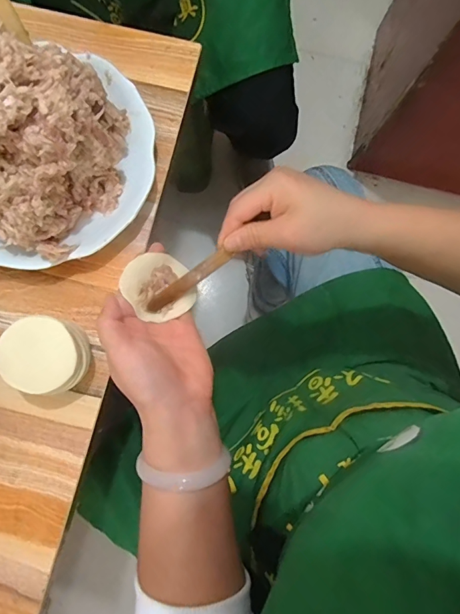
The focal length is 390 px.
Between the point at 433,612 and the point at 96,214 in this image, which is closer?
the point at 433,612

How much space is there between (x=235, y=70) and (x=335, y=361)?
18.24 inches

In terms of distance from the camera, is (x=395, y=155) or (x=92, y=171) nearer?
(x=92, y=171)

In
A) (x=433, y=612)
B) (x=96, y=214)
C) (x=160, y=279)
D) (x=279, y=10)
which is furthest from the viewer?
(x=279, y=10)

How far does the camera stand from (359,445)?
0.386 metres

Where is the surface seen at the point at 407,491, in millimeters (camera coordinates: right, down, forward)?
(93, 98, 222)

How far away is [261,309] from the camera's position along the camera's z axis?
95.9cm

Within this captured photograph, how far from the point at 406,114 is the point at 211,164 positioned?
0.472m

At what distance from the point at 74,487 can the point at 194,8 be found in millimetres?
649

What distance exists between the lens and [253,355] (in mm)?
594

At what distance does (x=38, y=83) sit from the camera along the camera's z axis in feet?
0.899

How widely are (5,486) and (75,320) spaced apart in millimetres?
154

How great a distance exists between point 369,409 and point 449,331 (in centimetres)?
22.7

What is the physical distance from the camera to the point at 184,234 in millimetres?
1136

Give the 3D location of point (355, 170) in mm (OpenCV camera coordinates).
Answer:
(342, -381, 1114)

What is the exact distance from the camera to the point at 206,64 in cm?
60.5

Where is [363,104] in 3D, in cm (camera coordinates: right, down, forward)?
(37.6, -58.2, 114.8)

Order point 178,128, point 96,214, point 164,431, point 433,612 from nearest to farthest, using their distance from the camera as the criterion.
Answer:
point 433,612
point 164,431
point 96,214
point 178,128

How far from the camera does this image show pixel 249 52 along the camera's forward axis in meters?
0.596

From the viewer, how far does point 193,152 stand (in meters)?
1.033

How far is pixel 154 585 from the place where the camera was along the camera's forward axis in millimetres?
276

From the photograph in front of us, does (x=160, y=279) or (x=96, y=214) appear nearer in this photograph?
(x=160, y=279)

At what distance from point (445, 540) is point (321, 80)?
1.230 metres
